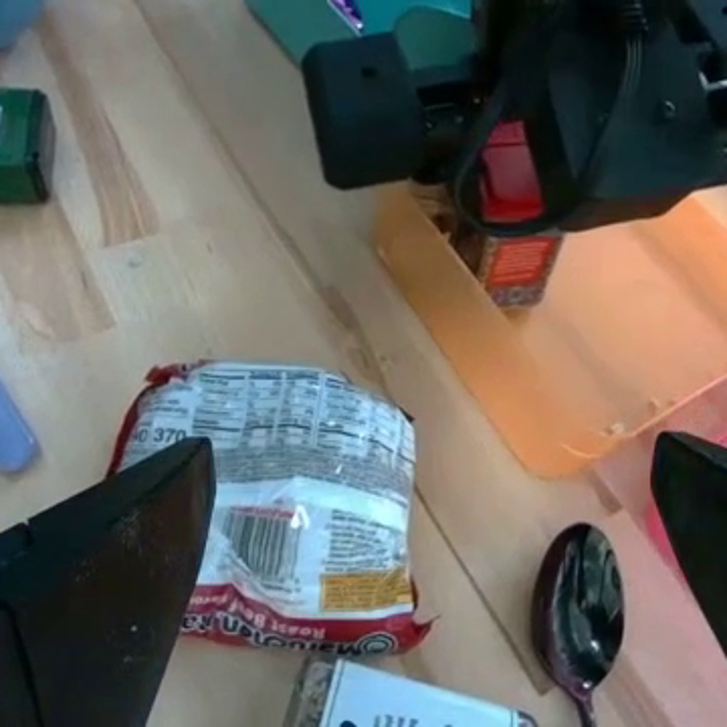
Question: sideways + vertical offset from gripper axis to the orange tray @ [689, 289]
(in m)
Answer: right 0.173 metres; down 0.047 metres

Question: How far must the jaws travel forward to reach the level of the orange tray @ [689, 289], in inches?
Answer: 11.8 inches

